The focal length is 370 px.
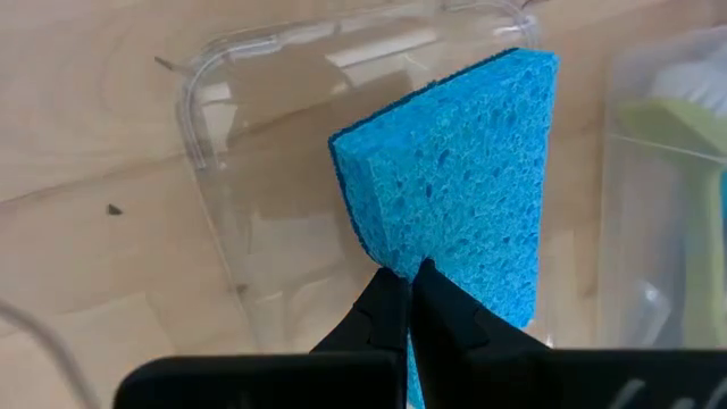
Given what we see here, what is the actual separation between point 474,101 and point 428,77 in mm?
58

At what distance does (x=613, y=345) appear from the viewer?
0.698 ft

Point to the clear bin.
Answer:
[227, 148]

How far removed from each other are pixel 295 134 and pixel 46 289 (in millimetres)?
107

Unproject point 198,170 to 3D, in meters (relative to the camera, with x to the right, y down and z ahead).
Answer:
(-0.061, -0.014, 0.133)

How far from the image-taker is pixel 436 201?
0.093m

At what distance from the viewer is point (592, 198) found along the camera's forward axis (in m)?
0.177

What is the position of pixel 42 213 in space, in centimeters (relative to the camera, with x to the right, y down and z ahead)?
(-11.2, 0.2, 12.6)

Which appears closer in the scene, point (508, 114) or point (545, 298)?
point (508, 114)

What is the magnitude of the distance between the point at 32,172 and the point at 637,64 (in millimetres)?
240

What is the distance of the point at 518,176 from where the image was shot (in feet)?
0.355

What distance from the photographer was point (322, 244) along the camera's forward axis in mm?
153

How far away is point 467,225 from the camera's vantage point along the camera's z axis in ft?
0.336

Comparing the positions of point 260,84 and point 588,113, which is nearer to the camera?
point 260,84

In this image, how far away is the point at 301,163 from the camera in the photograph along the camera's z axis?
14.1 cm

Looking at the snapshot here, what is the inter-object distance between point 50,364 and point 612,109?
25.7 centimetres

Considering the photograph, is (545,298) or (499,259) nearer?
(499,259)

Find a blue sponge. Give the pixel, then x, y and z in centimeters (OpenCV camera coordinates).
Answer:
(466, 194), at (2.6, -0.4, 9.8)

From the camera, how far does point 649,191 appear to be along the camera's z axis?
183 mm
